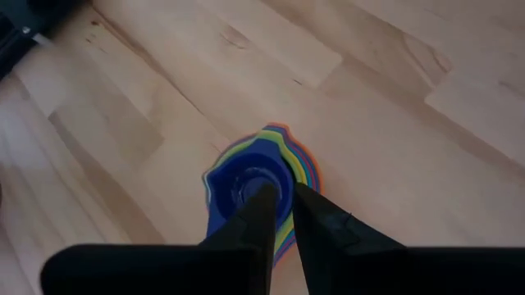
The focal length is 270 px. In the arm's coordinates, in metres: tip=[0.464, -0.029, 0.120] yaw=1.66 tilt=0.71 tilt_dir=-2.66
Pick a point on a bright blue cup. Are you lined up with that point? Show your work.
Bright blue cup: pixel (249, 177)
Going straight down, the gripper lands at: (323, 214)
Offset right in the picture ≈ -0.039 m
Offset up in the picture ≈ 0.021 m
Picture right, in the arm's axes = (cos(yaw), sin(yaw)) = (cos(1.66), sin(1.66)) = (-0.089, 0.996)
Picture up, in the arm's axes = (-sin(yaw), cos(yaw)) = (-0.996, -0.089)
Move = offset right · picture right + offset up · picture up = -0.039 · (-0.089, 0.996) + 0.021 · (-0.996, -0.089) = (-0.017, -0.041) m
Target = tip + move = (0.464, -0.029) + (-0.017, -0.041) = (0.447, -0.070) m
Distance to move = √((-0.017)² + (-0.041)²) = 0.044 m
Lined up (within 0.02 m)? 0.044 ≥ 0.02, so no
